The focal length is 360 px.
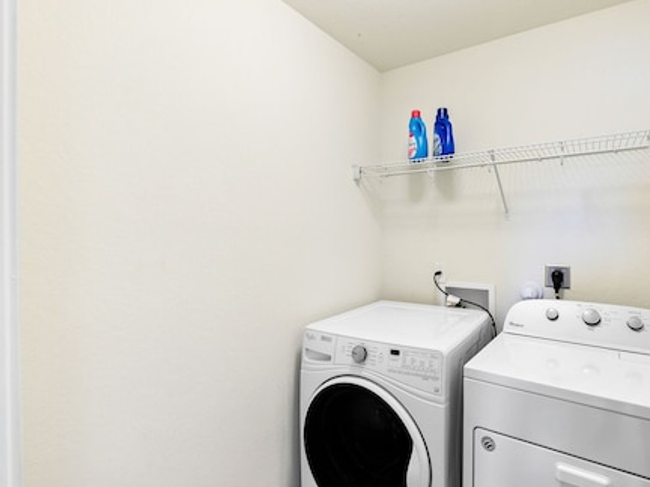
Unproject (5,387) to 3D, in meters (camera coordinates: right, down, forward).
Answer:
(-0.38, 0.17, 0.51)

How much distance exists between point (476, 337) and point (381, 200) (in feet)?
3.46

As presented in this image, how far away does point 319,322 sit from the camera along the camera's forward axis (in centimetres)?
176

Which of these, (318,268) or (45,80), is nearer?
(45,80)

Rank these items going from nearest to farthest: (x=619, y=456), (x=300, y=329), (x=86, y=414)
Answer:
(x=619, y=456), (x=86, y=414), (x=300, y=329)

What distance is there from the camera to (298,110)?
5.61 feet

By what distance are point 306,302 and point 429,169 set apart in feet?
3.22

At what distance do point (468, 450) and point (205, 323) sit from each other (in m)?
1.02

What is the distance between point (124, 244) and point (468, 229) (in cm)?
158

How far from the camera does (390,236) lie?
2.24 m

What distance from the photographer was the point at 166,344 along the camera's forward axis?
50.1 inches

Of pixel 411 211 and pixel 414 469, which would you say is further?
pixel 411 211

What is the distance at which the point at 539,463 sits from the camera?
3.30 ft

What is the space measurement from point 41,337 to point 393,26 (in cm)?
184

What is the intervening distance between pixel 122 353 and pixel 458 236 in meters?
1.59

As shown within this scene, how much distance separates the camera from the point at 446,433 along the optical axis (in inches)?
47.9

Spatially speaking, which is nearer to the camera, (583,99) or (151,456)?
(151,456)

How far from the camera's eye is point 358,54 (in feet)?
6.78

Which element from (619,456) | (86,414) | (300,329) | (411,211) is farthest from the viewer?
(411,211)

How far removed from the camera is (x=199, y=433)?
53.6 inches

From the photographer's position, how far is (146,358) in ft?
4.03

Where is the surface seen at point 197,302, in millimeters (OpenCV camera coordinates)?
(-424, 205, 1350)

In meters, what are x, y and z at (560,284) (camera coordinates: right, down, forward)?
(1.15, 0.20, 1.56)
